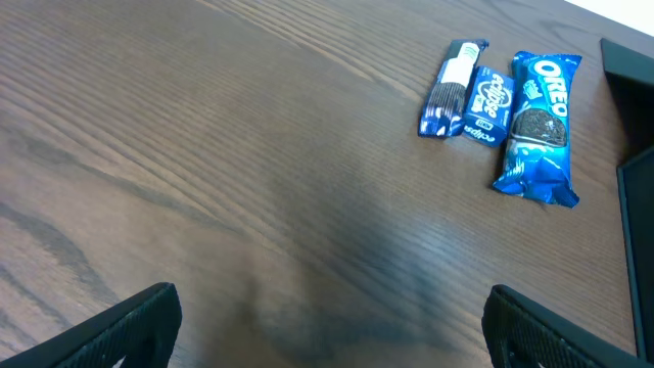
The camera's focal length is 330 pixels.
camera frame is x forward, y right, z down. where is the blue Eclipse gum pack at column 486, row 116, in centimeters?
(26.6, 12.7, -5.5)
